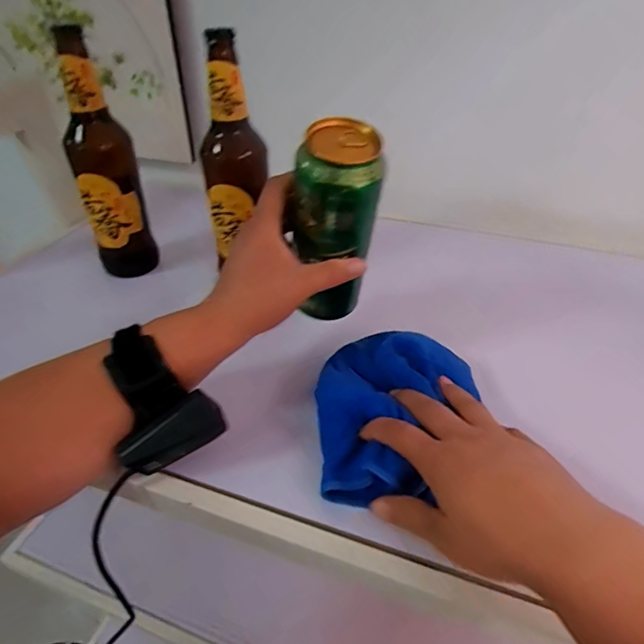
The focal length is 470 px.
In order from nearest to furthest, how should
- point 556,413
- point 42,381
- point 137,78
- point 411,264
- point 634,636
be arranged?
point 634,636 → point 42,381 → point 556,413 → point 411,264 → point 137,78

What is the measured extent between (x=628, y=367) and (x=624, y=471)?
0.345 ft

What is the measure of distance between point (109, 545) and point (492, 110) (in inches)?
28.53

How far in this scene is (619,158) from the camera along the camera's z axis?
23.69 inches

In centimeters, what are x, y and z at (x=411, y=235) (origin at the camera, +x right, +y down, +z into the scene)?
(11.5, -11.1, 60.7)

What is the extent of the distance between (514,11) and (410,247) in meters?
0.257

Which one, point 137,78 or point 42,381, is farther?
point 137,78

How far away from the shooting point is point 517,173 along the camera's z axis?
2.010ft

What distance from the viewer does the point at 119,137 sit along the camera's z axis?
1.613ft

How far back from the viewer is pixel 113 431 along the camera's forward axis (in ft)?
1.077

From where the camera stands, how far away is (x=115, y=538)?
0.631 meters

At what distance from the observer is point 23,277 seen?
58.3 centimetres

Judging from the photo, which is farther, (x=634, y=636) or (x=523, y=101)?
(x=523, y=101)

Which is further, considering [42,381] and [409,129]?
[409,129]

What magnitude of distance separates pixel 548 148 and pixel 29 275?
2.172ft

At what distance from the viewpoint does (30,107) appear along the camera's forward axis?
0.778 m

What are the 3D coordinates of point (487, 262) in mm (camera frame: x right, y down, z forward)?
(207, -74, 591)

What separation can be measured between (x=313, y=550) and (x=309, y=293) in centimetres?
17.4

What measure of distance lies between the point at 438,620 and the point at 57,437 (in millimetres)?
602

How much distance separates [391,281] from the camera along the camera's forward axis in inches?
21.12

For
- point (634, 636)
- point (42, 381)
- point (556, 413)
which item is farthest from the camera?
point (556, 413)

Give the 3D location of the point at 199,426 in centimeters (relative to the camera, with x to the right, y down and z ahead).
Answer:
(-8.6, 7.3, 33.3)

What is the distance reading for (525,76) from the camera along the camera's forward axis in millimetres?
521
